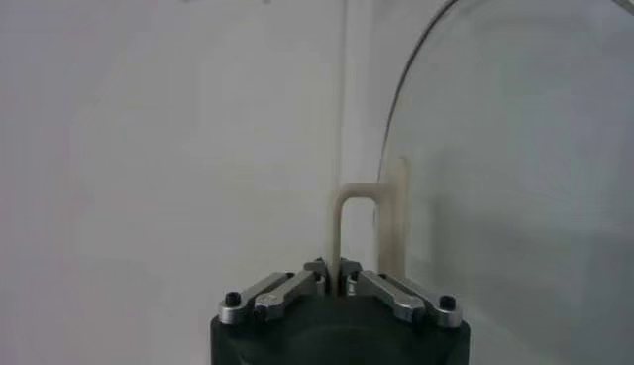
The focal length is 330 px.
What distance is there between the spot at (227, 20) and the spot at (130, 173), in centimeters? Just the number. 27.9
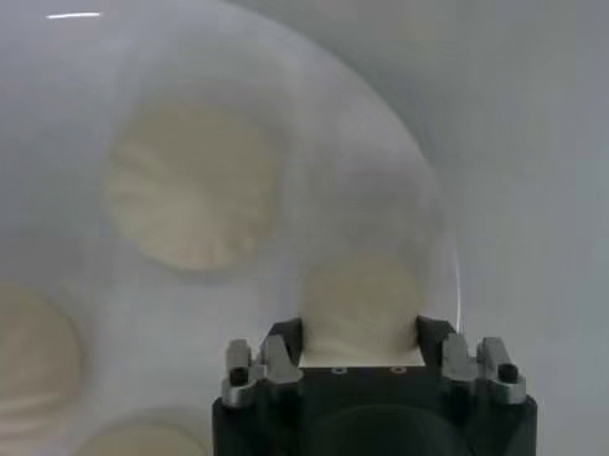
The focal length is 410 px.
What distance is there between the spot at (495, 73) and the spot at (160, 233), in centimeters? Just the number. 22.5
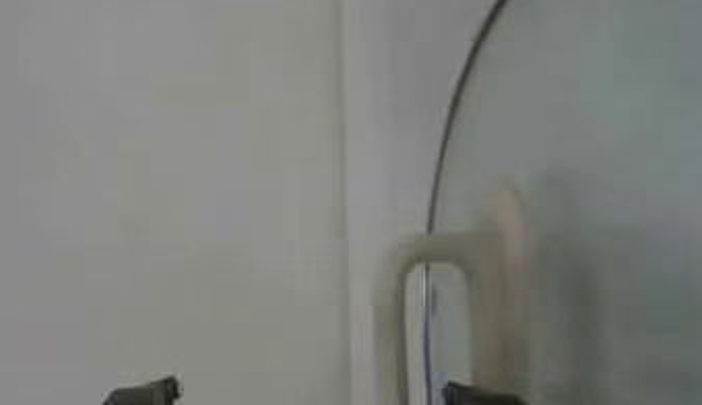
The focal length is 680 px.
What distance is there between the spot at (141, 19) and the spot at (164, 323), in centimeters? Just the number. 23.6
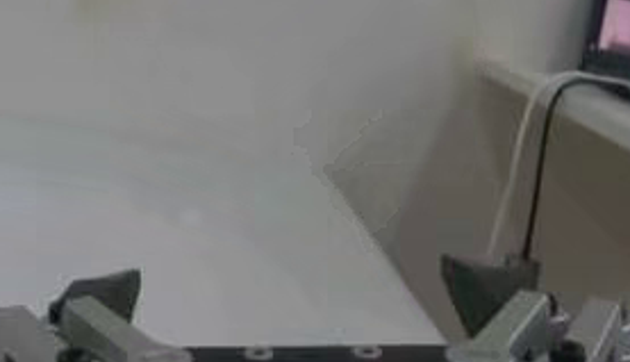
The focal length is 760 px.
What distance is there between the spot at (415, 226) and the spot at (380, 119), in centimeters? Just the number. 13.2
